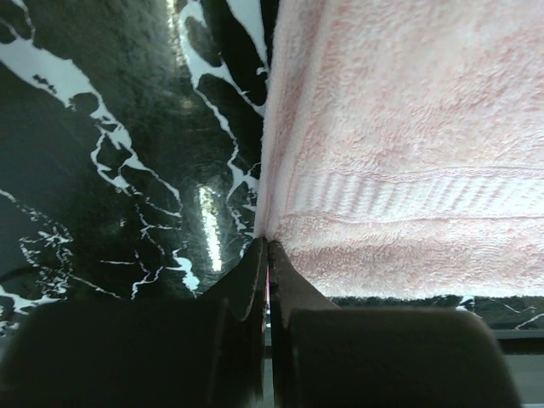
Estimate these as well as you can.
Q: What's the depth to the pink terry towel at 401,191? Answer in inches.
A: 4.9
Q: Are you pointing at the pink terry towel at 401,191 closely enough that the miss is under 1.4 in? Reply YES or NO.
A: NO
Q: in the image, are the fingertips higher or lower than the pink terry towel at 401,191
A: lower
